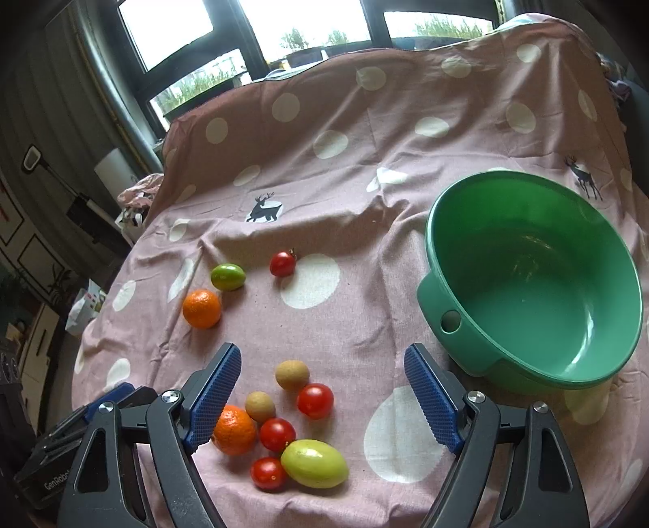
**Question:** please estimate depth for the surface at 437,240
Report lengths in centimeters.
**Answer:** 16.9 cm

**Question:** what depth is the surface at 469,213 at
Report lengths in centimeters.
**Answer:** 20.4 cm

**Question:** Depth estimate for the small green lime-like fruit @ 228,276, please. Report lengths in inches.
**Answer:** 11.0 in

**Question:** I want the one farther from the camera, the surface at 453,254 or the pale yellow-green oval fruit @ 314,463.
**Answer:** the surface at 453,254

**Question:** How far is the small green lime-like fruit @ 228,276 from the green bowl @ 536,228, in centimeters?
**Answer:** 35.6 cm

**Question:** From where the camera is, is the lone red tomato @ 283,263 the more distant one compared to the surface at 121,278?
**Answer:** no

